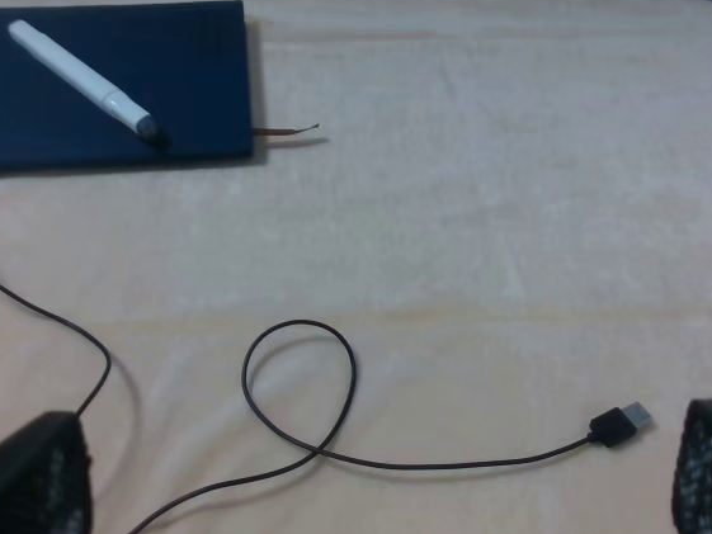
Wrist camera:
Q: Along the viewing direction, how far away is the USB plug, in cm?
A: Around 39.0 centimeters.
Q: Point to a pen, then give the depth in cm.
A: [81, 78], 51.0 centimeters
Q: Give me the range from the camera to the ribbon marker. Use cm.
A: Depth: 52.4 centimeters.
